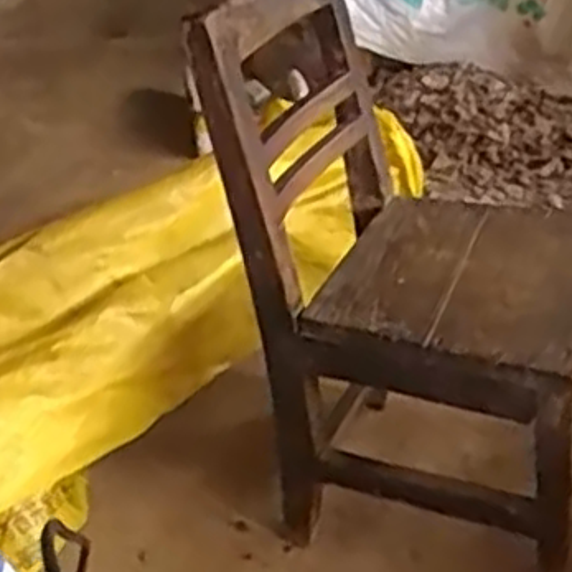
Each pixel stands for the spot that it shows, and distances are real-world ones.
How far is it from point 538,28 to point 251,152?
42.91 inches

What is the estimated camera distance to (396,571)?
0.94 meters

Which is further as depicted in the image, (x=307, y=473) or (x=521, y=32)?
(x=521, y=32)

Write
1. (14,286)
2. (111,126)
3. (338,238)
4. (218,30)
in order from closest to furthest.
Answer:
(218,30), (14,286), (338,238), (111,126)

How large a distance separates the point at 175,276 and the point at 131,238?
80 mm

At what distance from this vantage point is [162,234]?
1094mm

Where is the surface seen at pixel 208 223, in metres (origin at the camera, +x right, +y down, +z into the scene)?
(-0.088, -0.071, 1.115)

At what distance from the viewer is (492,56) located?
5.736 feet

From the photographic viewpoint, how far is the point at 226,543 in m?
0.97

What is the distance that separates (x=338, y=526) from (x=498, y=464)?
0.19 m

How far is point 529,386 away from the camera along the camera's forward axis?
0.76 metres

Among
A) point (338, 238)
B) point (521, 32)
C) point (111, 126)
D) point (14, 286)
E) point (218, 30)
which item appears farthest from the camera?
point (111, 126)

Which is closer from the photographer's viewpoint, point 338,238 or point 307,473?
point 307,473

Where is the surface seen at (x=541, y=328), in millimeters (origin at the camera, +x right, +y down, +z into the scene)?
(203, 34, 786)

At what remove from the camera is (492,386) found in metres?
0.76

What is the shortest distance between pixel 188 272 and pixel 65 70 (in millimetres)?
1293

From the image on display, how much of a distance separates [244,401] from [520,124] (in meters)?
0.72

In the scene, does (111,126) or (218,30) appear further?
(111,126)

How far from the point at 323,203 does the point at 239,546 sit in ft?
1.31

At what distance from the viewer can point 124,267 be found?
1078 mm

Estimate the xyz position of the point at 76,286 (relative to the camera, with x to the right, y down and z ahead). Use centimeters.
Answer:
(-22.4, 0.0, 105.4)

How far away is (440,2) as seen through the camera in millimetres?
1721

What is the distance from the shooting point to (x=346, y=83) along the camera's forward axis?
942 mm
